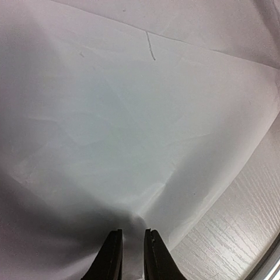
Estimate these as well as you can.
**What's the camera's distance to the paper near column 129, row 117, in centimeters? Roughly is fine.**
10 cm

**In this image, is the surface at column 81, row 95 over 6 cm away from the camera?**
yes

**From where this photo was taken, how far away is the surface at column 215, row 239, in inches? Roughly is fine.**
5 in

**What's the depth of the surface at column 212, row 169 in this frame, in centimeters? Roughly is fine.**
11 cm

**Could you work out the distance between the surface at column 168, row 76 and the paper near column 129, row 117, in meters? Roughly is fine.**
0.03 m

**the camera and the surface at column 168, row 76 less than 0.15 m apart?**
yes

